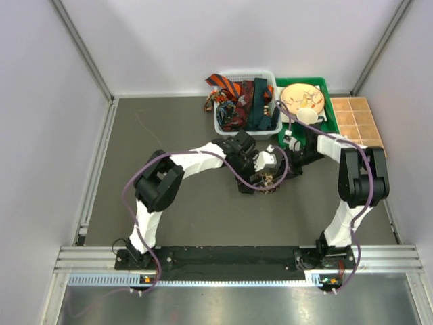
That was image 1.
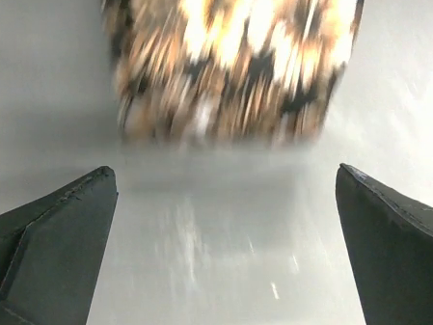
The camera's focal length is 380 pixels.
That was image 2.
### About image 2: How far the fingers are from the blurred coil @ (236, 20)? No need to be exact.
7 cm

